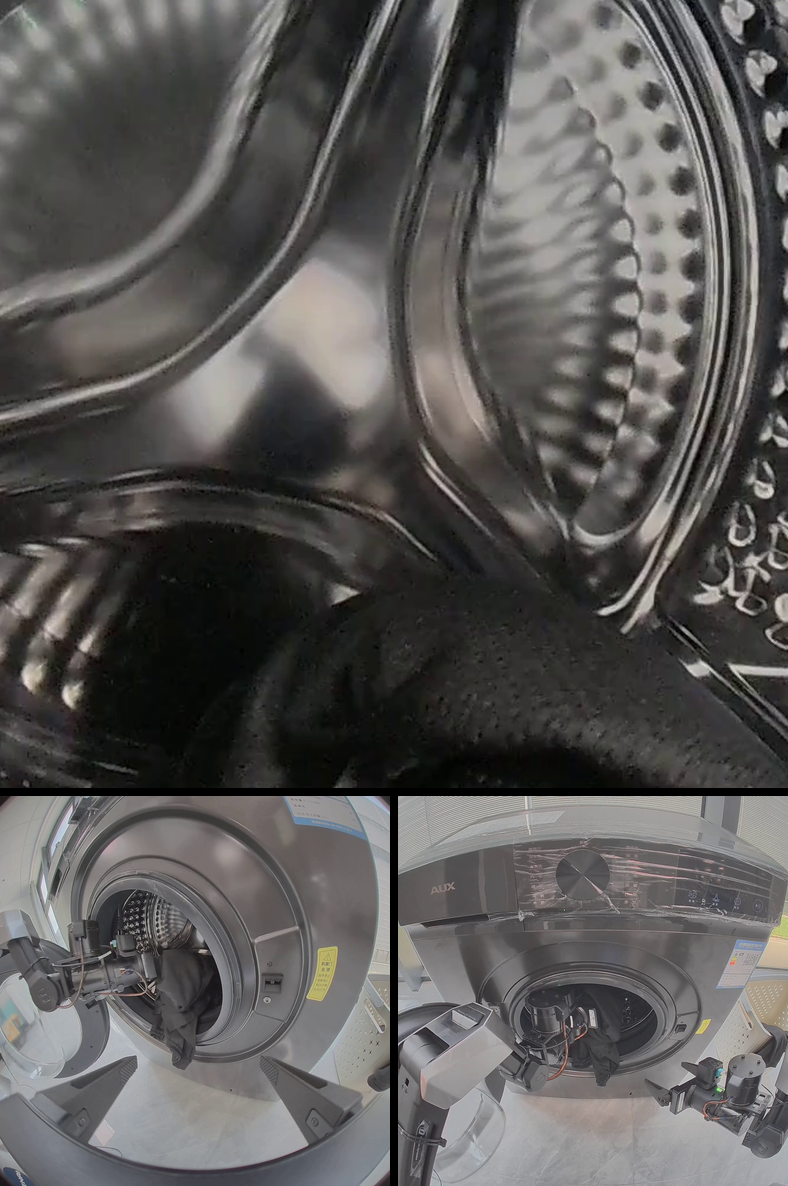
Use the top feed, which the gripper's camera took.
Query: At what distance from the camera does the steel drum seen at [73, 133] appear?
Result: Estimated at 0.210 metres.
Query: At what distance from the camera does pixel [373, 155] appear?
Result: Estimated at 0.226 metres.
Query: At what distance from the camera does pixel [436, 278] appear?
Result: Estimated at 0.242 metres.
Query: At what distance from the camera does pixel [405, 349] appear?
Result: Estimated at 0.242 metres.
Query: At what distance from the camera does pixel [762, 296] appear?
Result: Estimated at 0.293 metres.
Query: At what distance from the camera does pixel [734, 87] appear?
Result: Estimated at 0.260 metres.
